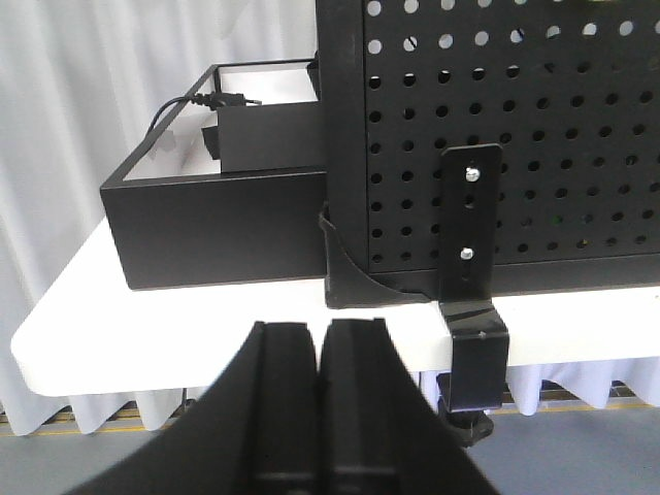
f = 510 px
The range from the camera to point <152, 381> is 28.9 centimetres.
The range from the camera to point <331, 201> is 26.5 centimetres.
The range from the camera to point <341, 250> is 27.8 centimetres.
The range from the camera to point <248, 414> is 7.7 centimetres.
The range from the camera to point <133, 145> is 100.8 centimetres.
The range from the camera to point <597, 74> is 23.6 centimetres.
